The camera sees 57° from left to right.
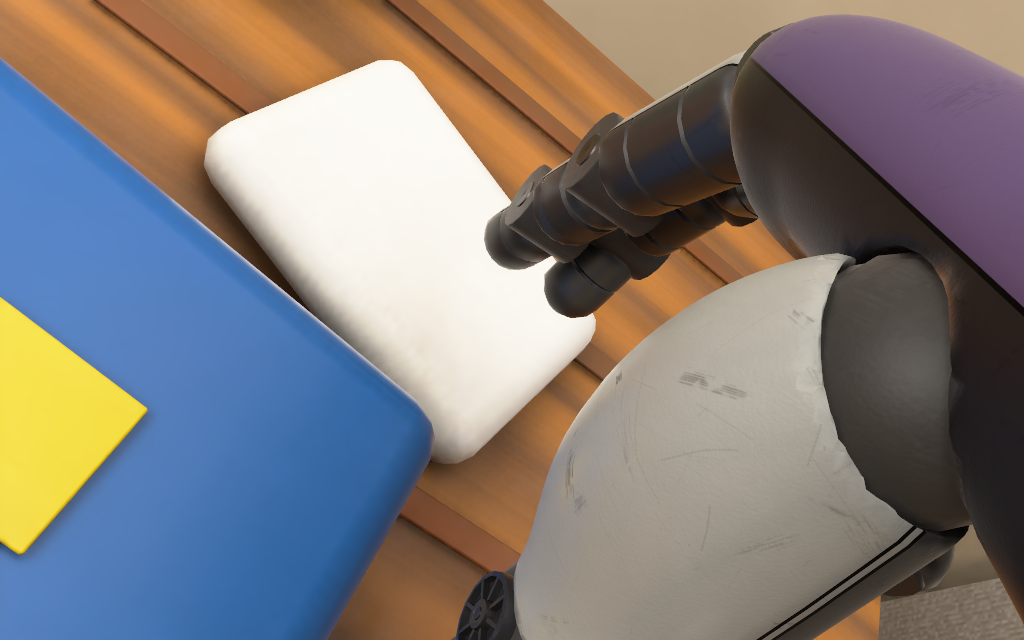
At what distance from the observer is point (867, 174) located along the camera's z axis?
0.142 meters

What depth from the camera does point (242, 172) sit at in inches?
15.38

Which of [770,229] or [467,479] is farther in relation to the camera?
[467,479]

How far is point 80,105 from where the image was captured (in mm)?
392

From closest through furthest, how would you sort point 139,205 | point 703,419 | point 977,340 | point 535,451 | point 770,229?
1. point 977,340
2. point 703,419
3. point 770,229
4. point 139,205
5. point 535,451

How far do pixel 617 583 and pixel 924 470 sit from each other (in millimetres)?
48

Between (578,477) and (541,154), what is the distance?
1.388 ft

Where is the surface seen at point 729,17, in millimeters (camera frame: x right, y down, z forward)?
(205, -285, 882)

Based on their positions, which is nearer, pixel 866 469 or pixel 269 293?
pixel 866 469

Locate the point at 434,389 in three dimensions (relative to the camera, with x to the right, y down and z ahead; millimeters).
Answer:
(-33, 29, 397)

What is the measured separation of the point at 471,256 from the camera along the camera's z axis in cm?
43.8

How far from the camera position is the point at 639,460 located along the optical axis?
0.447 feet

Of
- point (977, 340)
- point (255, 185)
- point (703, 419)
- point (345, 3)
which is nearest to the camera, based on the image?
point (977, 340)

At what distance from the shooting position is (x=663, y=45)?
925mm

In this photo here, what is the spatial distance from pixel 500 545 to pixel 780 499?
0.307 metres

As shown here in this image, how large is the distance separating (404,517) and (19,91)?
0.218 metres

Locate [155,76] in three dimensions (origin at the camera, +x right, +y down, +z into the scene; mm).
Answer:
(-159, -109, 419)

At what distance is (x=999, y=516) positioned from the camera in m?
0.103

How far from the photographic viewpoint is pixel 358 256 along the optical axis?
400 millimetres

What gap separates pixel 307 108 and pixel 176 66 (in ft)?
0.217

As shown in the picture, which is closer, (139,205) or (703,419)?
(703,419)

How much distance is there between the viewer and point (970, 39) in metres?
0.829

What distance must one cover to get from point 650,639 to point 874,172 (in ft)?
0.256
